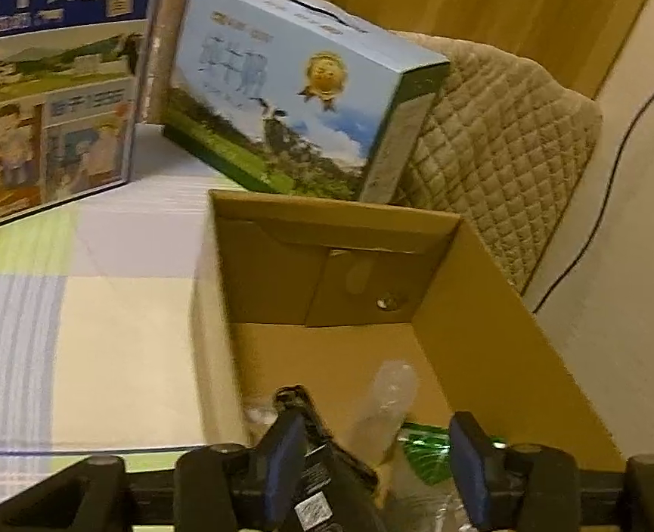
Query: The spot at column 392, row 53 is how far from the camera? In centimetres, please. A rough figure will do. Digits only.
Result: 52
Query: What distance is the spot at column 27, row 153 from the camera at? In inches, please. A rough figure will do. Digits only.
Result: 18
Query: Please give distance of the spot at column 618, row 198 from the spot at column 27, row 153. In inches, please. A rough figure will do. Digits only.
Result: 33
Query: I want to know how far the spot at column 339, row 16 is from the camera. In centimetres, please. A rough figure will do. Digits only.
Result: 57
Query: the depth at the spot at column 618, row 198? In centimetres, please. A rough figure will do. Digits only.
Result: 82
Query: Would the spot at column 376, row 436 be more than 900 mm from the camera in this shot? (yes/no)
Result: no
